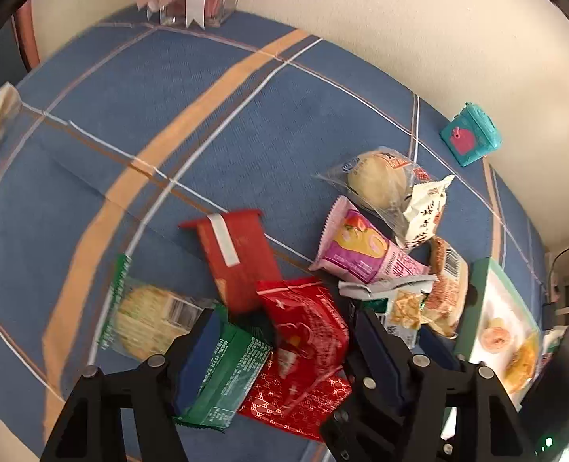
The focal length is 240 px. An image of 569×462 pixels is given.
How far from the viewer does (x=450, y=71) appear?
300 millimetres

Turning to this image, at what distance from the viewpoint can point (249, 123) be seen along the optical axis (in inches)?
8.45

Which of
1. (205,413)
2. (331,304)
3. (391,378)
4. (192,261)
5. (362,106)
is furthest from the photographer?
(362,106)

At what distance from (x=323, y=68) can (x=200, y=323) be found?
0.340 metres

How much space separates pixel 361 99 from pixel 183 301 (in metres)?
0.306

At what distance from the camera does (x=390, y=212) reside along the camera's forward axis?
18.2 cm

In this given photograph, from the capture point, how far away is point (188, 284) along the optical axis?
0.155 meters

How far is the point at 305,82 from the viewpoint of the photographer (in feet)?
0.846

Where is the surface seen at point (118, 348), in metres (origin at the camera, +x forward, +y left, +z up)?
(0.113, 0.104, -0.071)

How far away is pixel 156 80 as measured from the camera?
0.206m

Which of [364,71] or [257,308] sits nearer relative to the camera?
[257,308]

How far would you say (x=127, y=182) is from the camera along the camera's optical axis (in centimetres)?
16.4

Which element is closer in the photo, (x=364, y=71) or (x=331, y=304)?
(x=331, y=304)

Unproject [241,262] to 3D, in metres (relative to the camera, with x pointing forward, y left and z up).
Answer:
(0.148, 0.027, -0.019)

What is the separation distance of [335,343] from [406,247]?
0.124 metres

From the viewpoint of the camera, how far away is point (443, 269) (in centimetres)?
18.5

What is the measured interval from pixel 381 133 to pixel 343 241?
0.175m
